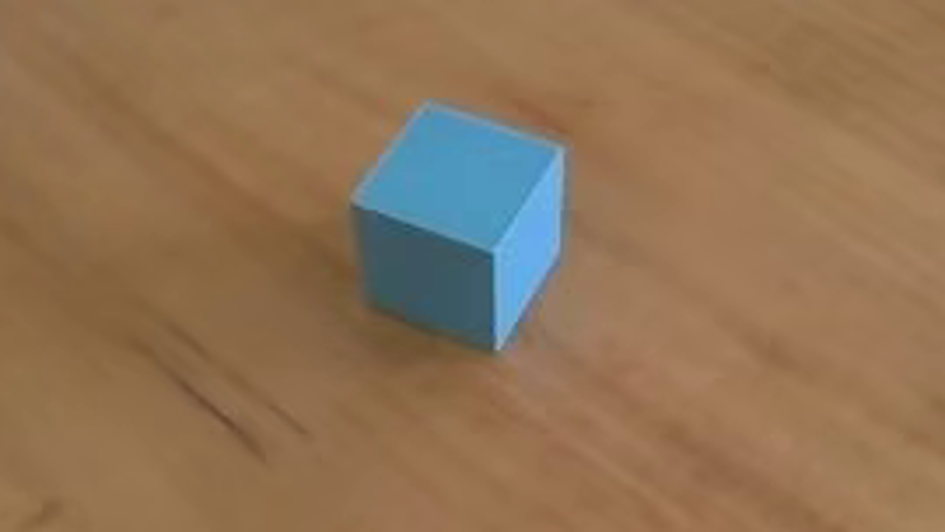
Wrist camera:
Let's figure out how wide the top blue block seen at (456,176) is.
2.9 centimeters
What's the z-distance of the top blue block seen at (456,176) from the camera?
25.6 centimeters
